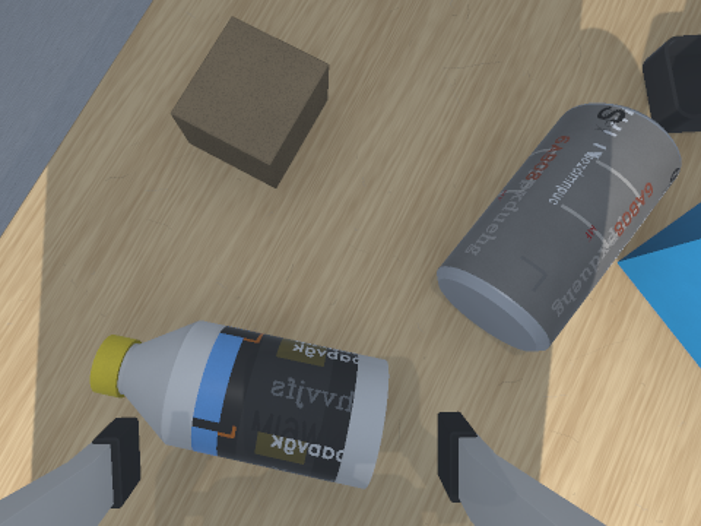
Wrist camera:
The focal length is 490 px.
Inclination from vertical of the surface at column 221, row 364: 63 degrees
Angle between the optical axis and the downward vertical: 10 degrees
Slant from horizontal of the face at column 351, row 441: 12 degrees
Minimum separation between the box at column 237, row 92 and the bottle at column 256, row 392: 87 millimeters
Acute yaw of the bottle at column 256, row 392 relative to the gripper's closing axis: 13 degrees
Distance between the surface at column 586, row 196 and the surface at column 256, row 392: 178 millimeters
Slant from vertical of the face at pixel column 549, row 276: 81 degrees
